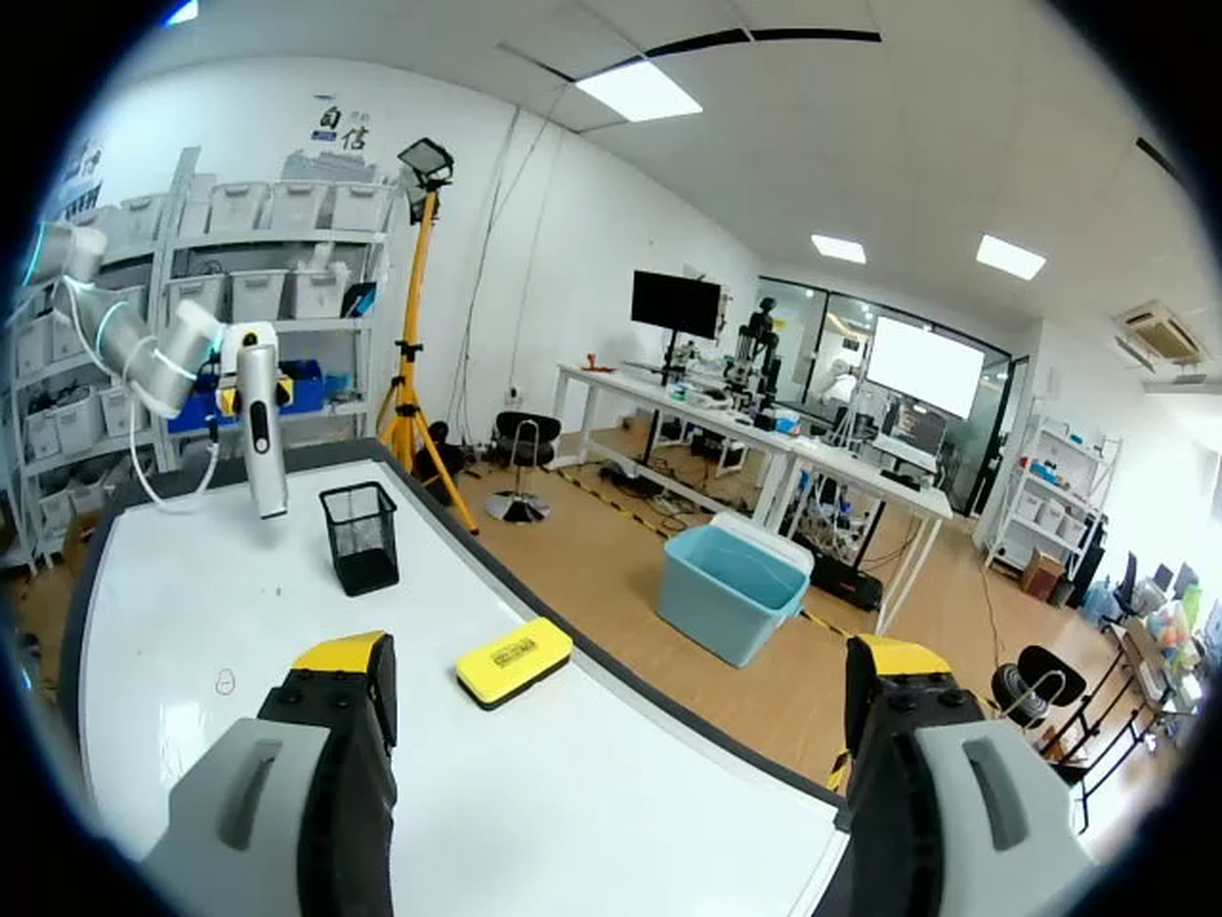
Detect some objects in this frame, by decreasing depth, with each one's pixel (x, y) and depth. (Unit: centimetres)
black monitor: [673, 302]; 238.0 cm
yellow tripod: [409, 419]; 179.8 cm
white projection screen: [942, 373]; 145.1 cm
white storage bin: [319, 293]; 134.1 cm
light blue plastic bin: [728, 595]; 130.7 cm
white desk: [930, 507]; 127.7 cm
white storage bin: [359, 207]; 127.3 cm
black mesh pen holder: [359, 518]; 34.1 cm
yellow whiteboard eraser: [495, 673]; 30.0 cm

